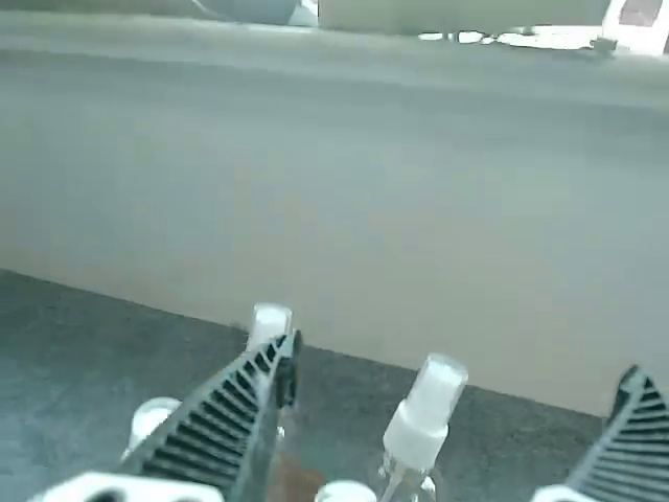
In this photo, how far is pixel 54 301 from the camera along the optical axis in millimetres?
485

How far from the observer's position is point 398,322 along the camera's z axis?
415 millimetres

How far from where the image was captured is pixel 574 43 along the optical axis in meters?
0.285

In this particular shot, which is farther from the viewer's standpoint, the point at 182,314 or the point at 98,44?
the point at 182,314

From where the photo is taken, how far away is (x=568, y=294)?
365mm

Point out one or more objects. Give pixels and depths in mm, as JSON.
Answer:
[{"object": "capped bottle", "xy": [421, 420], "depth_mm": 183}]

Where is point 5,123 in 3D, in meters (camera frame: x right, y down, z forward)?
(-0.344, -0.129, 0.474)

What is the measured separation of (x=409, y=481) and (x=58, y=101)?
1.487 ft

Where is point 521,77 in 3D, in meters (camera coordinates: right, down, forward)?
(0.116, -0.115, 0.314)

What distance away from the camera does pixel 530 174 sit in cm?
34.5

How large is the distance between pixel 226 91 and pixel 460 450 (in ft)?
1.091

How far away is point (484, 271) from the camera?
379 mm

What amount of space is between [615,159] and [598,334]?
134 mm

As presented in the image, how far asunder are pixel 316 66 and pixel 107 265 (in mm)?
307

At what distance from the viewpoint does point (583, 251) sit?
351mm

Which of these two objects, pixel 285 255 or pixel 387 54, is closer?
pixel 387 54

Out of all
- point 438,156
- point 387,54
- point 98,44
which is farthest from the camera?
point 98,44

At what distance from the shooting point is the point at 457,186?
1.193 ft
